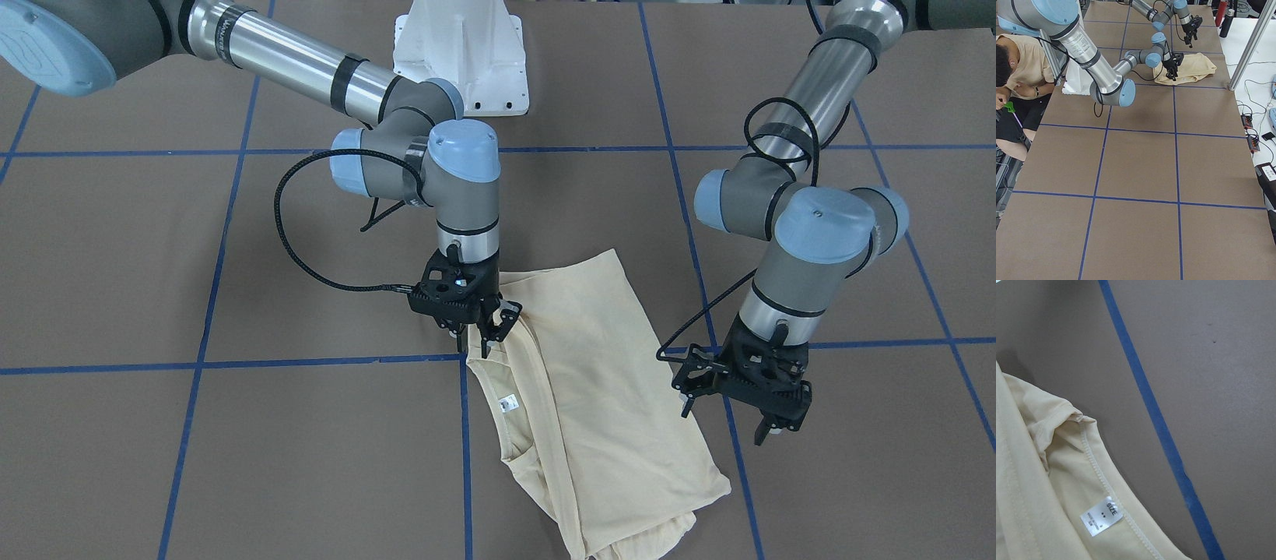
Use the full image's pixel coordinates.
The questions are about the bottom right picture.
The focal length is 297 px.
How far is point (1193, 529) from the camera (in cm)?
20.8
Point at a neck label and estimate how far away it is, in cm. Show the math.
Location: (1101, 517)
Opposite edges: (1086, 526), (1116, 506)
Apparent span = √((1116 − 1086)² + (526 − 506)²) = 36 px
True span ≈ 2.7 cm
Depth = focal length × true span ÷ apparent span = 297 × 2.7 ÷ 36 = 22.3 cm
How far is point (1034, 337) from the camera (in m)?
0.32
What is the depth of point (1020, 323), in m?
0.33
